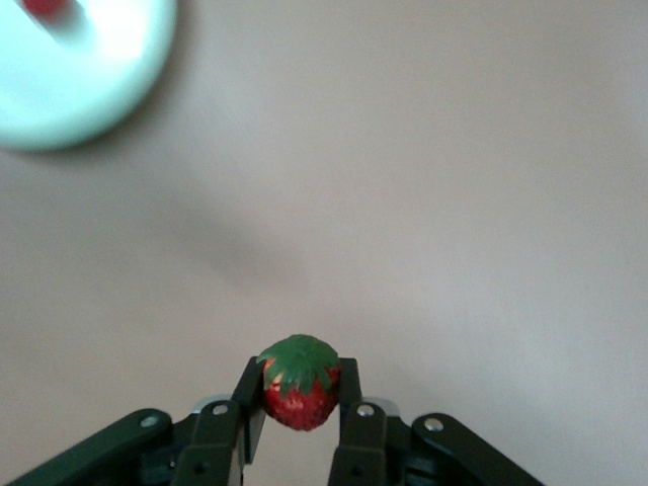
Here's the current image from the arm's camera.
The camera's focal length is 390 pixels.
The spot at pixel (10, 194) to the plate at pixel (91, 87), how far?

10.0 centimetres.

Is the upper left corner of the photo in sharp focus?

No, the upper left corner is noticeably blurred.

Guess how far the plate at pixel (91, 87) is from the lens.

27.2 centimetres.

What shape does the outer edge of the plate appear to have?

Rounded, apparently circular

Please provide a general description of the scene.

A black two-fingered gripper holds a red strawberry with a green leafy top above a plain, pale surface. In the upper left corner, part of a pale turquoise plate is visible, with a red object on it that is cut off by the edge of the photo.

